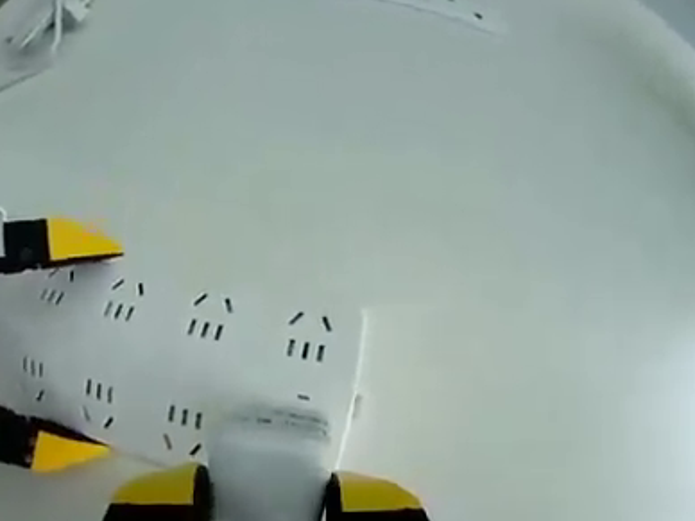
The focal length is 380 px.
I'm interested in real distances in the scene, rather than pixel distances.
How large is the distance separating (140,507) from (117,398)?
104mm

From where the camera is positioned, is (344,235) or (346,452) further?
(344,235)

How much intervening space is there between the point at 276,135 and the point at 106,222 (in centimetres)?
12.2

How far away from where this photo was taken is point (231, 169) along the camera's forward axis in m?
0.220

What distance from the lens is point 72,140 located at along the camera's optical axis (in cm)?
22.2

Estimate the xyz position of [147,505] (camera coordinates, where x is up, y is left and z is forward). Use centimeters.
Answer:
(-5.7, 4.5, 6.6)

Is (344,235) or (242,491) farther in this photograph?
(344,235)

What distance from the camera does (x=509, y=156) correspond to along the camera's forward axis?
0.813ft

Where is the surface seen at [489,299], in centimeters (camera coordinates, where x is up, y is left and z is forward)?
(-2.0, -8.3, 20.8)

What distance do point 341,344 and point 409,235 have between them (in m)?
0.081

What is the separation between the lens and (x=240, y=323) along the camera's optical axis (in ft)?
0.549

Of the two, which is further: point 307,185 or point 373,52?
point 373,52

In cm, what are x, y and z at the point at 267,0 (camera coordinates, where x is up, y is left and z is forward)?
(25.0, 5.9, 29.4)

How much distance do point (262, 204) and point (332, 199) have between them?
40 mm

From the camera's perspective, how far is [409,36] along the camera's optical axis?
28.6 centimetres

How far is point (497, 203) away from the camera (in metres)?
0.232

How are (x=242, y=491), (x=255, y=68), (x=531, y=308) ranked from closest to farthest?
(x=242, y=491) < (x=531, y=308) < (x=255, y=68)

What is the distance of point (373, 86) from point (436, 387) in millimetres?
204

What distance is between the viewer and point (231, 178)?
21.8 cm

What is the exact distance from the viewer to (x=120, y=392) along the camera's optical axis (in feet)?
0.485

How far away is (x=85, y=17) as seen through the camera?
0.286 meters

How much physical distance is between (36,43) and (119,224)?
0.321 m

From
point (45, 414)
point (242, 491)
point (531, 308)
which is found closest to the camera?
point (242, 491)
